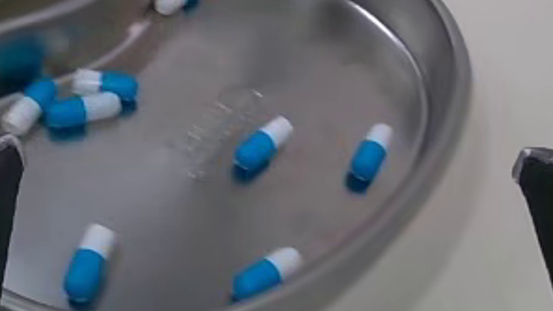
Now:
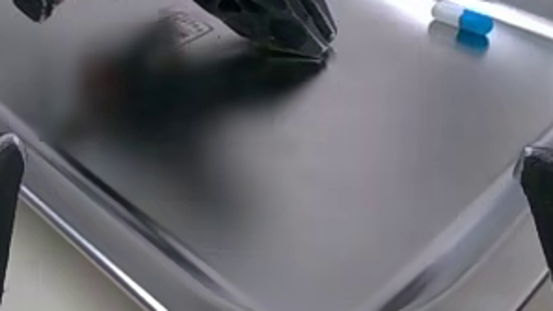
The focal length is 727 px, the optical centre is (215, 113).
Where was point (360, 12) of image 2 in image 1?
out of view
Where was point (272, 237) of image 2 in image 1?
out of view
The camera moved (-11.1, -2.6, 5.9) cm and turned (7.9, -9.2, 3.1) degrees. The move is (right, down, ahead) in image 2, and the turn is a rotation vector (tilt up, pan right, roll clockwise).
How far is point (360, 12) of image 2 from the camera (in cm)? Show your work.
Same point in image 1: out of view, so can't triangulate
Depth: about 27.5 cm
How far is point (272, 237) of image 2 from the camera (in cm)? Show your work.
Same point in image 1: out of view, so can't triangulate
Depth: about 18.4 cm
